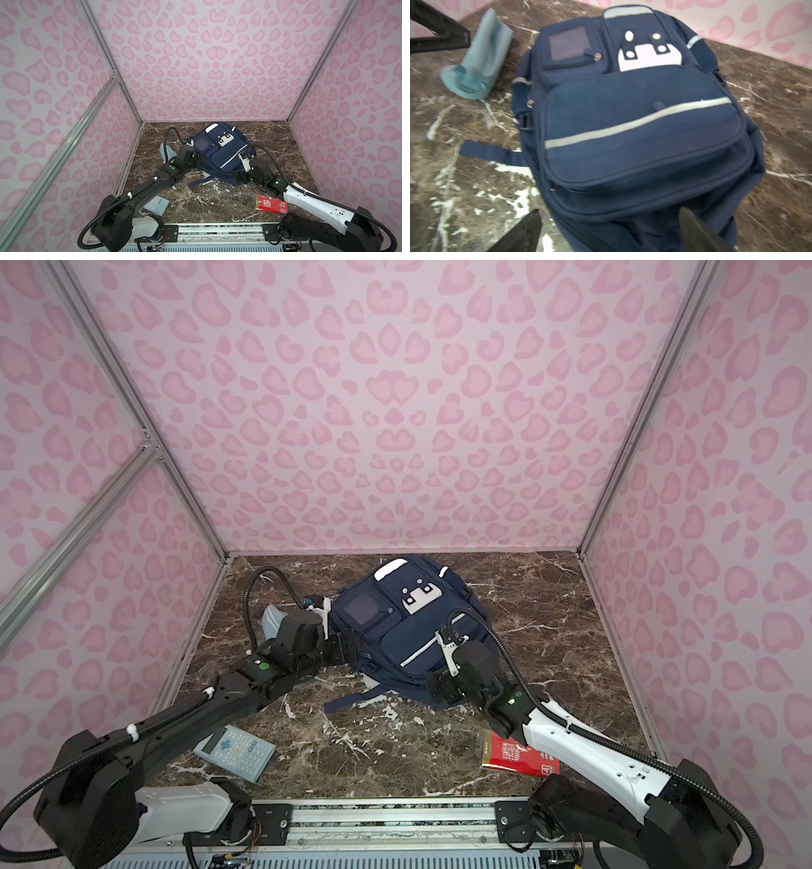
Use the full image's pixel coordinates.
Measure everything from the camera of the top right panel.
**Question:** Which horizontal and vertical shift centers the end effector on the light-blue zip pouch at (479, 59)? (Unit: millimetres) A rough figure will do. Leave out the unit. Positive means right and up.
**Answer:** (-245, 74)

**Question:** Hey, is the bag at (627, 122) within 70 mm of your fingertips right now? (yes/no)
**Answer:** No.

**Question:** What is the projected distance from the fingertips to the light-blue zip pouch at (479, 59) along the approach direction? (Unit: millimetres) A rough figure will do. Leave out the unit.
**Answer:** 237

